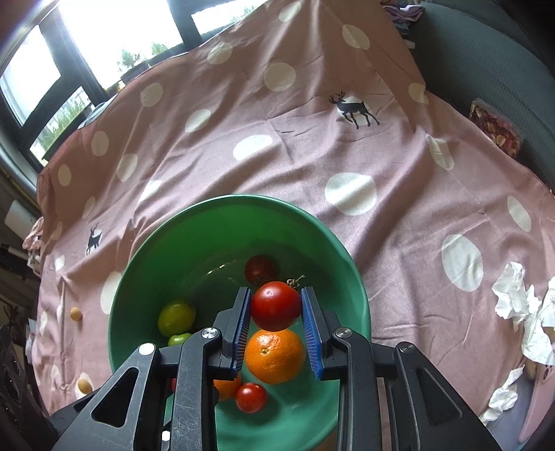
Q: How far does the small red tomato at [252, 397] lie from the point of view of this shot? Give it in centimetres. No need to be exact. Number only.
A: 13
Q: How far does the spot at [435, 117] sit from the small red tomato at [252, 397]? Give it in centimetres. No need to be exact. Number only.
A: 51
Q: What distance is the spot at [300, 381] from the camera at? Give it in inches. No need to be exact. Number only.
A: 6
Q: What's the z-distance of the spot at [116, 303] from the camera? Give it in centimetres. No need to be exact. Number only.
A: 15
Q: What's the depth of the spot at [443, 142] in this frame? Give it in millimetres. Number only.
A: 249
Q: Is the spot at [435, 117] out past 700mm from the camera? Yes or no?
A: No.
